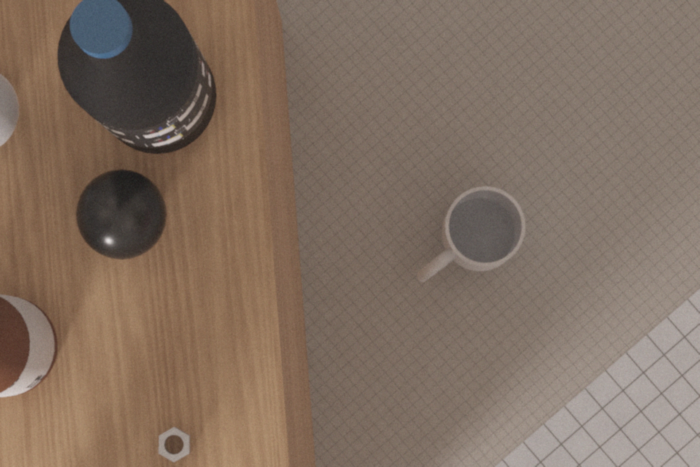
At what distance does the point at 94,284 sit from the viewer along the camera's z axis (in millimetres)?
1420

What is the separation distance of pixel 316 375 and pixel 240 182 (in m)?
0.563

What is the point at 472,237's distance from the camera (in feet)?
6.437

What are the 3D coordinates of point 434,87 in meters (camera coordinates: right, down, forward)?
(0.075, -0.130, 1.974)

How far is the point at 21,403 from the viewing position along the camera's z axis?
1416 millimetres

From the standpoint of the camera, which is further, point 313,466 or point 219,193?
point 313,466

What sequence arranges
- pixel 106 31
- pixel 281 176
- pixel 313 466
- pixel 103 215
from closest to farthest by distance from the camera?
pixel 106 31, pixel 103 215, pixel 281 176, pixel 313 466

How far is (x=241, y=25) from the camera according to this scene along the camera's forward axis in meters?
1.428

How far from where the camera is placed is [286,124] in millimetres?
1896

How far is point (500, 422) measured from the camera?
1.956 metres

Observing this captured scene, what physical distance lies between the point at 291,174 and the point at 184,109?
62.5 centimetres

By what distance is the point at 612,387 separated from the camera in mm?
2820

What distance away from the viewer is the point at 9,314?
1282mm

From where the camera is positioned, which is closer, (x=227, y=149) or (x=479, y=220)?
(x=227, y=149)

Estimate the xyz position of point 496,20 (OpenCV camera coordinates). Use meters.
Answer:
(0.131, -0.190, 1.977)

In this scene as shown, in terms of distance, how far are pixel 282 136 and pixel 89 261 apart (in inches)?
14.75

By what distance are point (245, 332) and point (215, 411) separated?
54 millimetres
